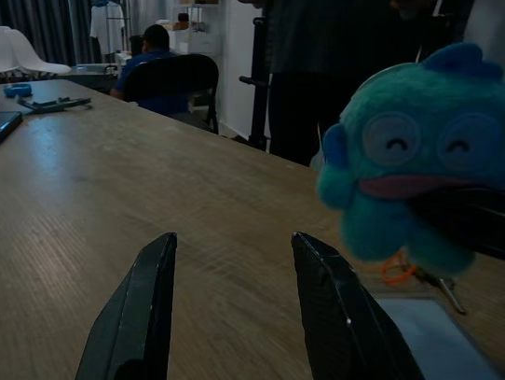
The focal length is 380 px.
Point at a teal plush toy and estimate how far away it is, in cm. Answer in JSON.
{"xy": [421, 130], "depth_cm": 16.2}
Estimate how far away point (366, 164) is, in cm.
17.7
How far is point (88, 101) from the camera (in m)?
0.793
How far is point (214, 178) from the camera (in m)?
0.440
